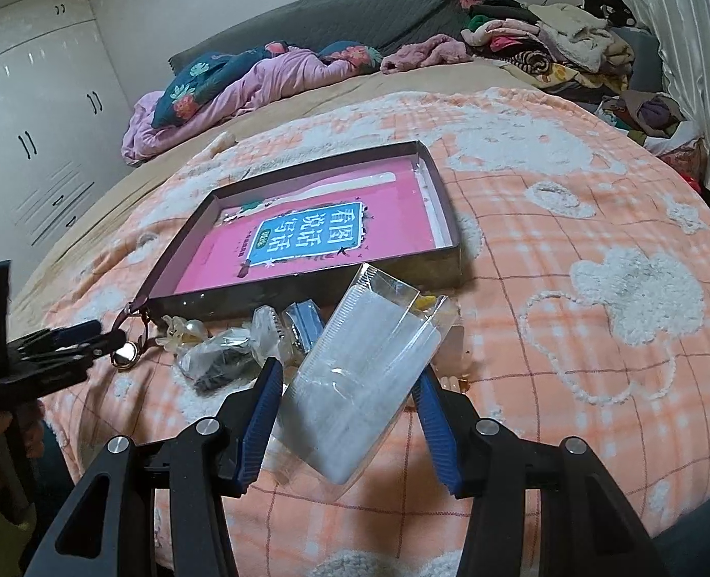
**Question:** Okay, the shallow box at (445, 218) versus the book at (309, 238): which one's closer to the camera?
**Answer:** the shallow box

**Question:** Camera-to-blanket at (581, 372) range?
**Answer:** about 15.2 cm

**Question:** What's the depth to point (365, 123)?
**Answer:** about 59.4 cm

**Question:** Which is the far one, point (228, 316) or point (474, 185)?
**Answer:** point (474, 185)

**Question:** distance from camera to point (513, 77)?
**Answer:** about 76.8 cm

**Question:** Measure how far the blanket at (581, 372) and the shallow box at (445, 218) are from each other.
**Answer:** about 16.2 cm

